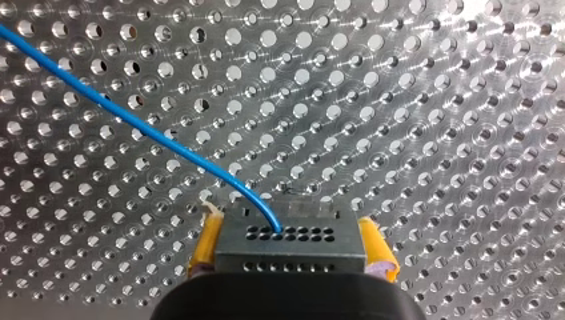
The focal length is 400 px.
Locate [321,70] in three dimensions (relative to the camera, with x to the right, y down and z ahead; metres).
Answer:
(0.022, -0.058, 0.231)

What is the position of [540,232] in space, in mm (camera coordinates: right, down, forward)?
(166, 40, 261)

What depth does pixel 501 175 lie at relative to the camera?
0.816 feet

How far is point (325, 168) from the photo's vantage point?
0.253 m

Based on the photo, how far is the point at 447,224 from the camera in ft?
0.863

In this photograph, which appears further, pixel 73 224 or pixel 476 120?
pixel 73 224

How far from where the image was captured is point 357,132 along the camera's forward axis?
24.4cm

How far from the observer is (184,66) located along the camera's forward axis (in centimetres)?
23.5

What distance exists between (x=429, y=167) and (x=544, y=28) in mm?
96

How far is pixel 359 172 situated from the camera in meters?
0.255

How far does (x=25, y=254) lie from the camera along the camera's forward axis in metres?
0.289

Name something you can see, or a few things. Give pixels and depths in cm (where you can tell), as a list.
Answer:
- connector (291, 248)
- table (432, 100): 23.4 cm

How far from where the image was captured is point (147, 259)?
0.285 meters

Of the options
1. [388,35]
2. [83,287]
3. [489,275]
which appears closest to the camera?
[388,35]

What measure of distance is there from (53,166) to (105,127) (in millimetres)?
47

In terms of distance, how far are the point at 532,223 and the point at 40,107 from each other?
319 millimetres

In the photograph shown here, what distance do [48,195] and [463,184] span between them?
0.889 ft

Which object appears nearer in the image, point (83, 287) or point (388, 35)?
point (388, 35)
